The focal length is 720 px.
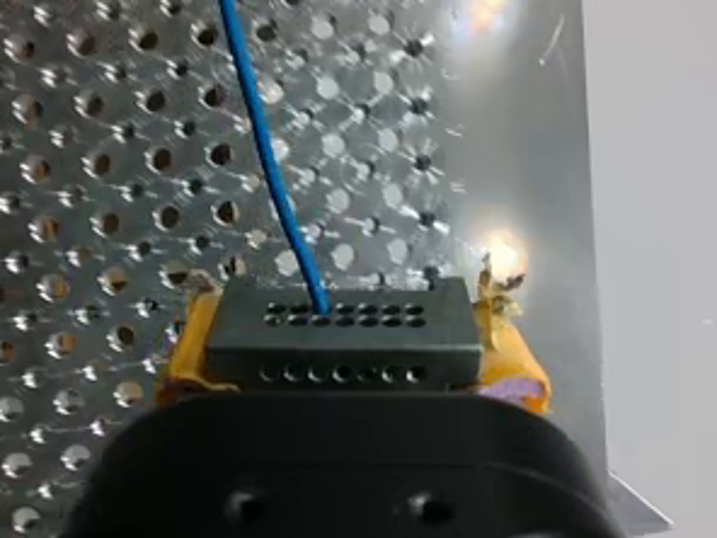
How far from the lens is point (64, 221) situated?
9.78 inches

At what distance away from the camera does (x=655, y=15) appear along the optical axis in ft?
0.920

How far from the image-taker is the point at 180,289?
0.840 ft

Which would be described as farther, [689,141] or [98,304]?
[689,141]

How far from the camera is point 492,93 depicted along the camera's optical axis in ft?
0.871

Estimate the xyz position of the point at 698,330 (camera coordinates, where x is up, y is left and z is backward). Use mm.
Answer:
(-25, -139, -300)

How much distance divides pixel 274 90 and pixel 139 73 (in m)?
0.046

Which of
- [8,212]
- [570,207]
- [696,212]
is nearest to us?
[8,212]

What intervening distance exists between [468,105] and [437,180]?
2.9 centimetres

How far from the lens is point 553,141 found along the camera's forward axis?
0.270 m

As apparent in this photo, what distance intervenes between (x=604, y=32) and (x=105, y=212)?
195mm

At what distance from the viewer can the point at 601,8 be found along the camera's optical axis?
0.276m

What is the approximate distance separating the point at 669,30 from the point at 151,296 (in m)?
0.219

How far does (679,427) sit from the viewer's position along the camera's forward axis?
1.000 feet

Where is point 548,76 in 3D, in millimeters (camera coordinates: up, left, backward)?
(70, -69, -268)

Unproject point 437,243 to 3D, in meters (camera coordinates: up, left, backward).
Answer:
(0.009, -0.029, -0.267)

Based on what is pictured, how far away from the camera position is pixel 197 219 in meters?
0.255

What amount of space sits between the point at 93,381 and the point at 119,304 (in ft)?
0.095

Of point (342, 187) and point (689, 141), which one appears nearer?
point (342, 187)

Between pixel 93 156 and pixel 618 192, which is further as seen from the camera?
pixel 618 192

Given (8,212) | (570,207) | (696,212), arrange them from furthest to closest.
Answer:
(696,212), (570,207), (8,212)

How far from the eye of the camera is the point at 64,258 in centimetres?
24.9
